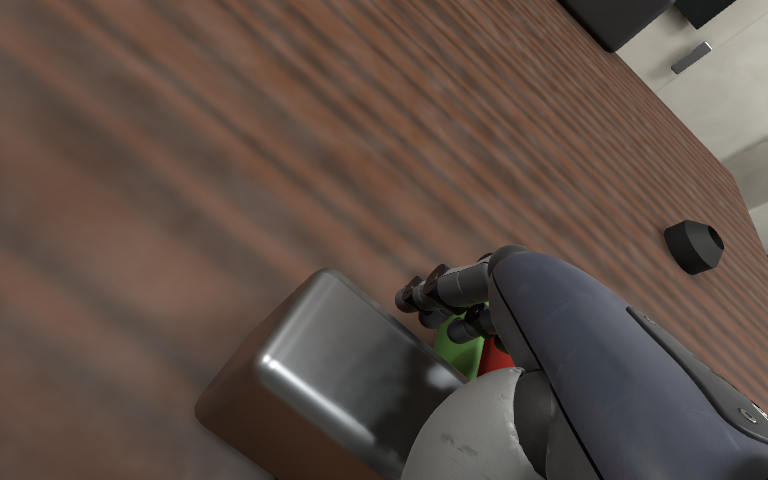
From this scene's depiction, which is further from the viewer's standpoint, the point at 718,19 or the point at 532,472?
the point at 718,19

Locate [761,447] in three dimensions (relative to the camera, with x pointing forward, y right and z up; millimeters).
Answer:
(68, 60, -33)

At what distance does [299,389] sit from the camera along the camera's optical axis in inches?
5.35

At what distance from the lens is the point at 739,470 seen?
62mm

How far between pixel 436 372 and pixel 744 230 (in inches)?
44.68

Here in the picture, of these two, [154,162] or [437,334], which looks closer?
[154,162]

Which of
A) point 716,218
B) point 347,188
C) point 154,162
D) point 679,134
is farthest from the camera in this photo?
point 679,134

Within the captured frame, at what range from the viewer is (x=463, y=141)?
1.475ft

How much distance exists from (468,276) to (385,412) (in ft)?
0.184

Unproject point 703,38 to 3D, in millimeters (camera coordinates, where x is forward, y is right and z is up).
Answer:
(2412, 1813, 1143)

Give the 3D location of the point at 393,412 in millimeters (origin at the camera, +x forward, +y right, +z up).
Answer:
(150, 3, -61)

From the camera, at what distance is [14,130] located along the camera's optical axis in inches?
8.25

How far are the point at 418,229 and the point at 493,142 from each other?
20.2 centimetres

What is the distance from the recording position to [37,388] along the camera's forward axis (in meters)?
0.169

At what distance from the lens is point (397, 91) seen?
1.389ft

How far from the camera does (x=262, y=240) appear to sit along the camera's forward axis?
25.8 cm

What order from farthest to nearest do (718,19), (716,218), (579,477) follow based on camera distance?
(718,19) → (716,218) → (579,477)

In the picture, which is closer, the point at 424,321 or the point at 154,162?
the point at 424,321

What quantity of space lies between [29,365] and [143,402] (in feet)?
0.149

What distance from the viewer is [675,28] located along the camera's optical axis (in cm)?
242.4

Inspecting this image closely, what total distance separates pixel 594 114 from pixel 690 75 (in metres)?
4.149

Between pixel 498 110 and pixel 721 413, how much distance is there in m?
0.509

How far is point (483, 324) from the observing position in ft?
0.679
